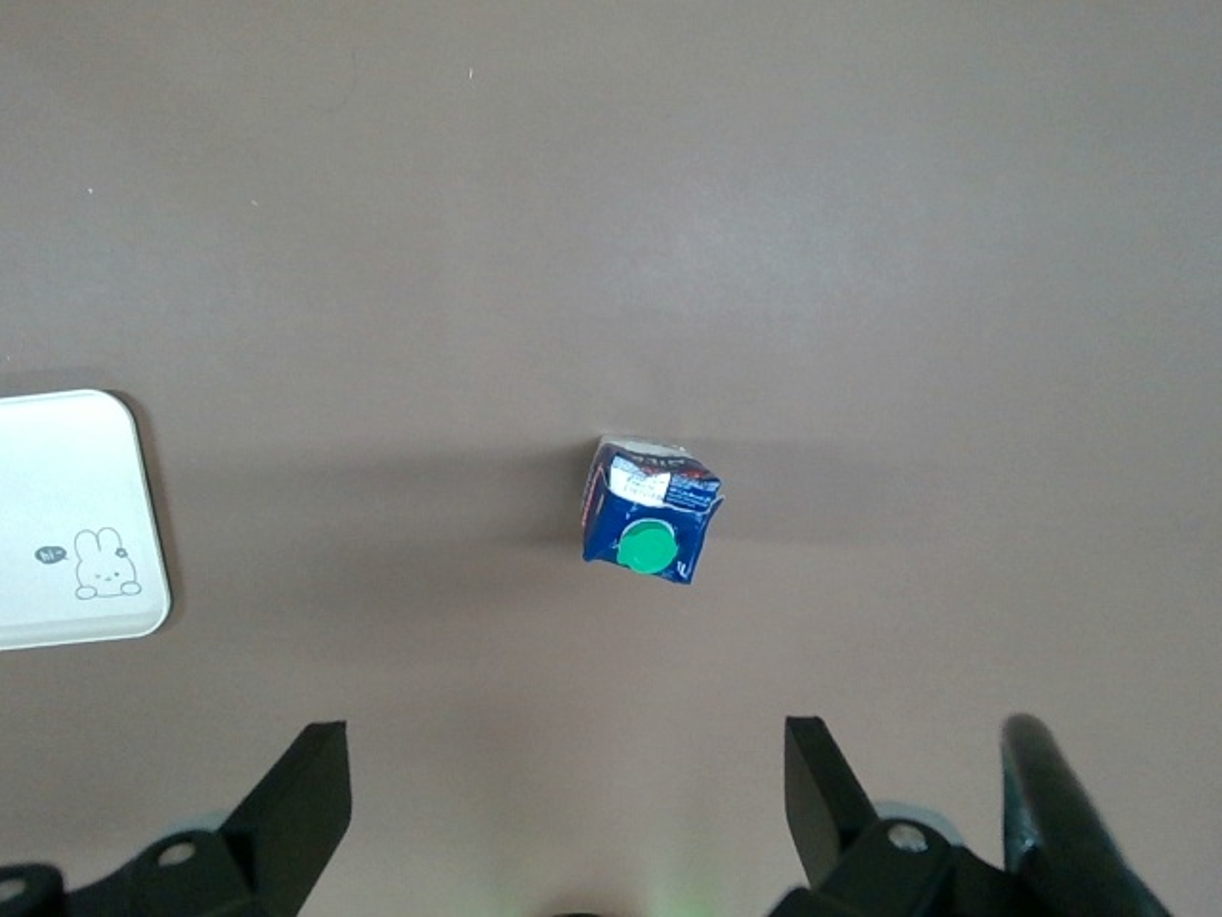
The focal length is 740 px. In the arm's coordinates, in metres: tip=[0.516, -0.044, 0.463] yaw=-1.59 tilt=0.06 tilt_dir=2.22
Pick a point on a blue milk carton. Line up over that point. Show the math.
Blue milk carton: pixel (652, 501)
Where the gripper would land: (612, 497)
Offset right in the picture ≈ 0.023 m
Offset up in the picture ≈ -0.003 m
Picture right, in the arm's axes = (cos(yaw), sin(yaw)) = (cos(-1.59), sin(-1.59)) = (-0.019, -1.000)
Picture up, in the arm's axes = (-sin(yaw), cos(yaw)) = (1.000, -0.019)
Move = offset right × picture right + offset up × picture up = 0.023 × (-0.019, -1.000) + (-0.003) × (1.000, -0.019) = (-0.003, -0.023) m
Goal = tip + move = (0.516, -0.044) + (-0.003, -0.023) = (0.513, -0.067) m
Distance to move = √((-0.003)² + (-0.023)²) = 0.023 m
Lined up already (within 0.02 m)? 0.023 ≥ 0.02, so no
